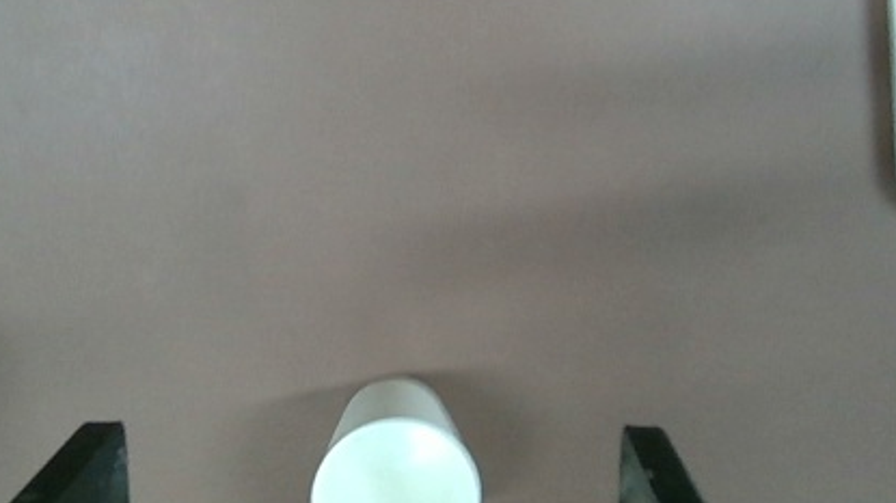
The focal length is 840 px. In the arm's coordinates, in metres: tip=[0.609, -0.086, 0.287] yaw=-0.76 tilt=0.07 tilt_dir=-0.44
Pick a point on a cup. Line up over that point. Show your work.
Cup: at (394, 476)
Where the gripper would land: (371, 234)
Offset right in the picture ≈ 0.007 m
Offset up in the picture ≈ -0.096 m
Picture right, in the arm's axes = (cos(yaw), sin(yaw)) = (cos(-0.76), sin(-0.76)) = (0.725, -0.689)
Picture up, in the arm's axes = (-sin(yaw), cos(yaw)) = (0.689, 0.725)
Move = offset right * picture right + offset up * picture up = 0.007 * (0.725, -0.689) + (-0.096) * (0.689, 0.725) = (-0.061, -0.074) m
Target = tip + move = (0.609, -0.086) + (-0.061, -0.074) = (0.548, -0.160) m
Distance to move = sqrt((-0.061)^2 + (-0.074)^2) = 0.096 m
Lined up to begin with (within 0.02 m)? 0.096 >= 0.02, so no
